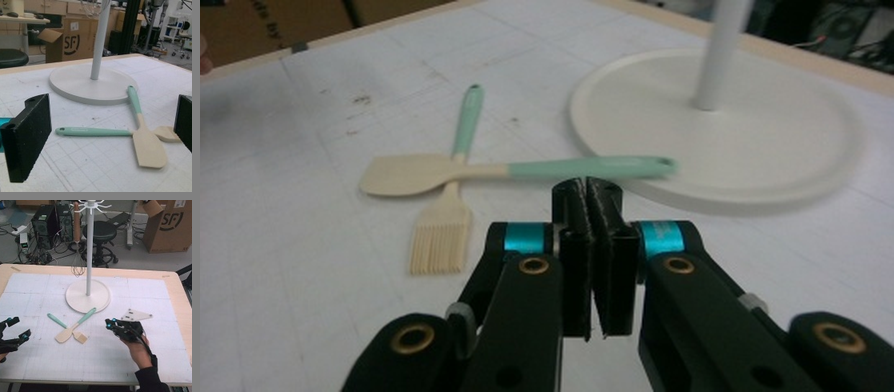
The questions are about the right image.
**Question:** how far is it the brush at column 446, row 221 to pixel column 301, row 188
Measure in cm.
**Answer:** 12.3 cm.

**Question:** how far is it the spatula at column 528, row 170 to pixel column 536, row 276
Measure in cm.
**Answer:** 17.2 cm.

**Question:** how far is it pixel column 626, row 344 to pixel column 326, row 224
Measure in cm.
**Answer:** 19.2 cm.

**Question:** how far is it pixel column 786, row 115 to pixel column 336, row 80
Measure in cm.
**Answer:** 41.3 cm.

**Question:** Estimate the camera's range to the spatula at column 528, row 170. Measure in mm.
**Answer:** 236 mm.

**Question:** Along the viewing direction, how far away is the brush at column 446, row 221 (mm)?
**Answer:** 208 mm.

